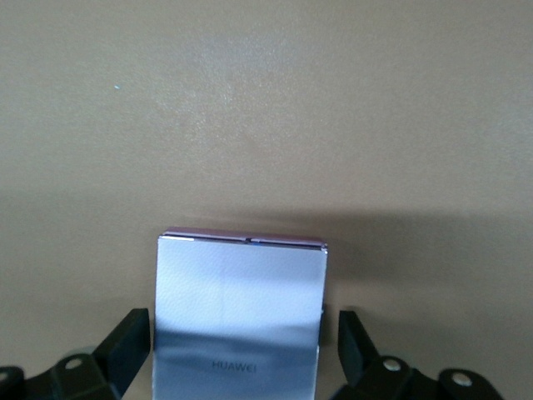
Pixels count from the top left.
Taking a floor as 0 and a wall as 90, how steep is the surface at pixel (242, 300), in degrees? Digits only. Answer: 1
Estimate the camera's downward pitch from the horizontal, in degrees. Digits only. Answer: 84
